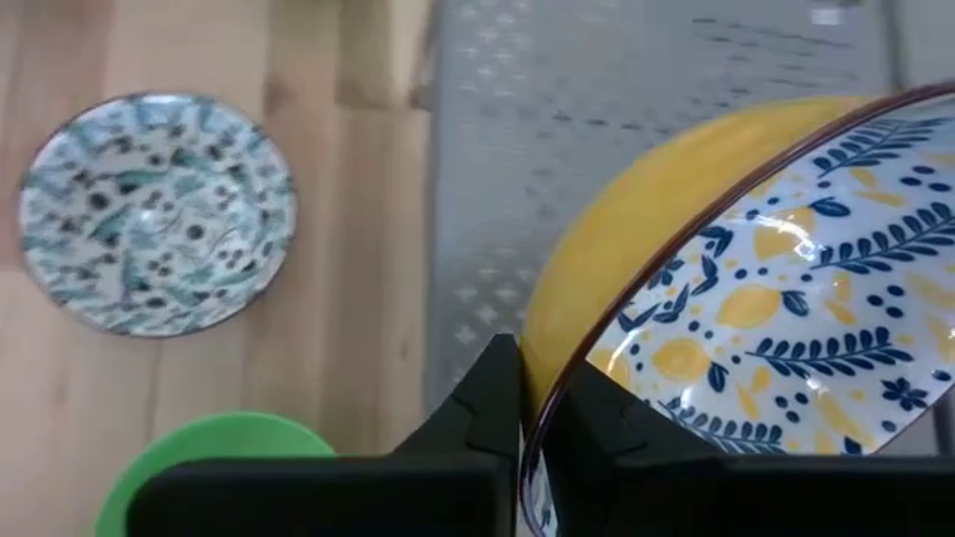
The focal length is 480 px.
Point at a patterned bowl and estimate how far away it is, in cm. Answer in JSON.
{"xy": [157, 196], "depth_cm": 26.9}
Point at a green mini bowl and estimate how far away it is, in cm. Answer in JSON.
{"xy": [236, 433], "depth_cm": 24.2}
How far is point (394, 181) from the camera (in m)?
0.32
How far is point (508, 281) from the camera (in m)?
0.18
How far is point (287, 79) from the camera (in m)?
0.31
